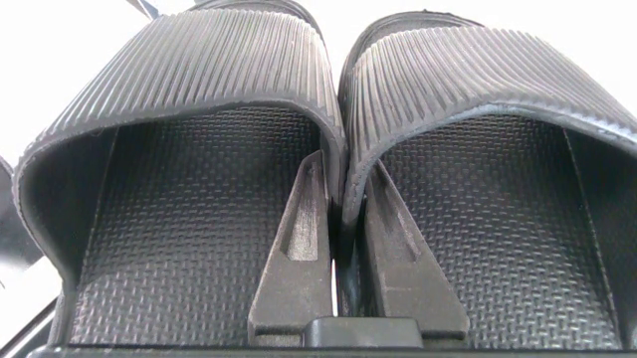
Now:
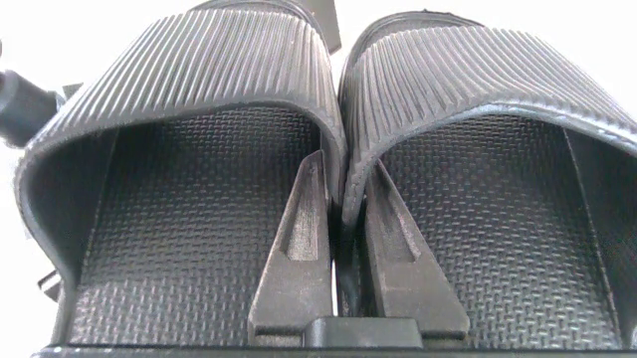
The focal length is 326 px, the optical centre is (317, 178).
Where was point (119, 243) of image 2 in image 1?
moved
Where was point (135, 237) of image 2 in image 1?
moved
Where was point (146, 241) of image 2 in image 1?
moved
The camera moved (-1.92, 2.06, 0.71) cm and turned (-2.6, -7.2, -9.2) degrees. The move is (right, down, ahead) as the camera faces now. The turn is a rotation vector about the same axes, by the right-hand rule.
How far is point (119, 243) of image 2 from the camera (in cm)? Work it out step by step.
In image 1: it moved, so can't triangulate
Estimated depth ≈ 11.0 cm
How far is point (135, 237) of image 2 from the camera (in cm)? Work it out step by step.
In image 1: it moved, so can't triangulate
Estimated depth ≈ 11.2 cm
